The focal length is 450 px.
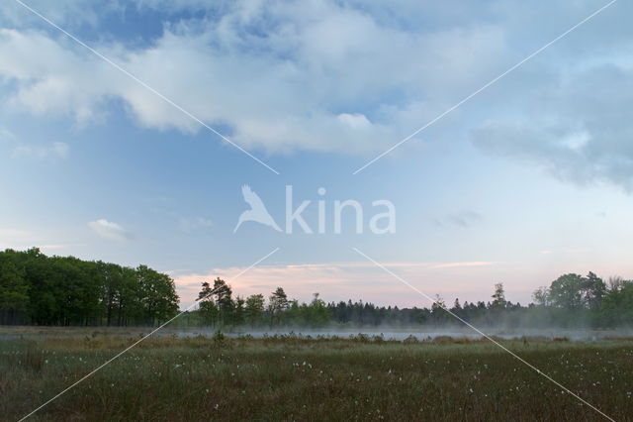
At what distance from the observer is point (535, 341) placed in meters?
36.8

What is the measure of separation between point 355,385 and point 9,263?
79258 mm

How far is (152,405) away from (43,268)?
8240cm

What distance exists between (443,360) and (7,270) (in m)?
75.3

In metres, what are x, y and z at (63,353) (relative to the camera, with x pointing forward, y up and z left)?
(16.09, -5.04, 8.97)

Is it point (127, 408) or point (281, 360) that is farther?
point (281, 360)

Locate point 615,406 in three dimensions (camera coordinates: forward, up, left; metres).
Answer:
(8.55, -3.69, -5.65)

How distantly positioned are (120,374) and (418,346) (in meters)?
19.1

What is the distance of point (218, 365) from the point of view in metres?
12.7

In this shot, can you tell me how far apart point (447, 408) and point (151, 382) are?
20.3 feet

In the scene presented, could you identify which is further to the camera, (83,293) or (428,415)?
(83,293)

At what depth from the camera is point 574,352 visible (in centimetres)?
2002

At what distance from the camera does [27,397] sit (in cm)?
897

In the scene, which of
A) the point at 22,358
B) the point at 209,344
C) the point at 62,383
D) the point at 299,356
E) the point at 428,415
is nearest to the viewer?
the point at 428,415

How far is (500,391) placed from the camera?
9.94 meters

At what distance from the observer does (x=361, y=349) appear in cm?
2180

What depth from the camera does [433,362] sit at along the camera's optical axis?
48.5ft

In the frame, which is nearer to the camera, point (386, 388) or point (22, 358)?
point (386, 388)

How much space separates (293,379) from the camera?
11008mm

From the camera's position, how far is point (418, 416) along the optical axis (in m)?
7.86

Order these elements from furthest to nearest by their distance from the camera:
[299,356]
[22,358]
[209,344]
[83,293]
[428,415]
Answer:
[83,293] > [209,344] > [299,356] > [22,358] > [428,415]

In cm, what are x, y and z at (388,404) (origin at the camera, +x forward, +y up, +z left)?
(865, -369, -137)

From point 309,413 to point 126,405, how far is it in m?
3.49
